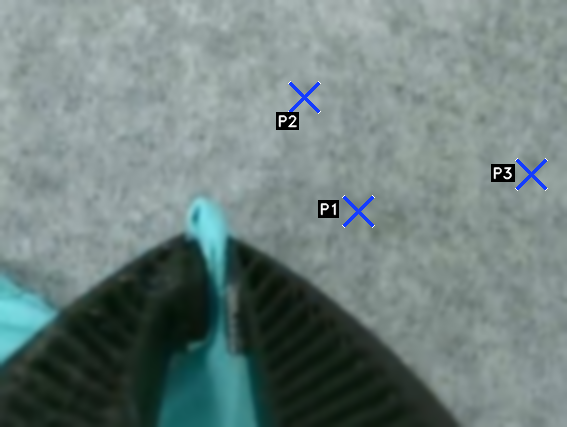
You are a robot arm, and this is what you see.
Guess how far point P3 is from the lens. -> It's roughly 213 mm from the lens.
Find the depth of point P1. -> About 197 mm from the camera.
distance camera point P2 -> The depth is 196 mm.
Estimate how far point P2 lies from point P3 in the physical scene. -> It comes to 69 mm.
